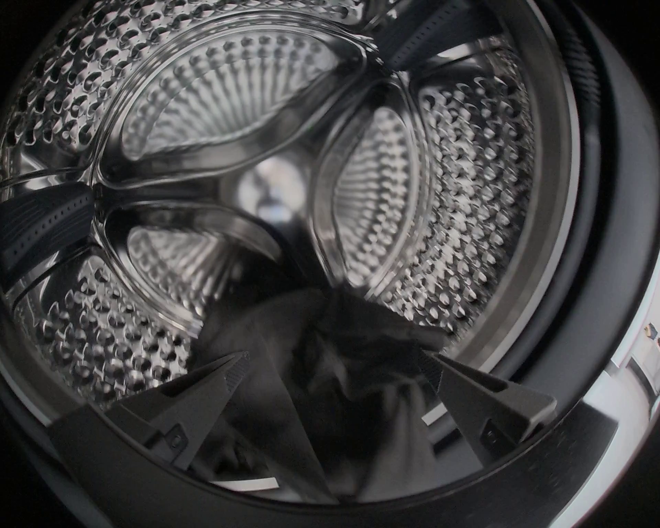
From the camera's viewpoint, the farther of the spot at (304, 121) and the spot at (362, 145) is the spot at (362, 145).
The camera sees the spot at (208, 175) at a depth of 153 millimeters.
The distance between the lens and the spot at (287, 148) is 164 millimeters.
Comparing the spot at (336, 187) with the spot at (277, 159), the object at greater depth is the spot at (336, 187).
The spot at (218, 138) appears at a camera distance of 139 millimeters.
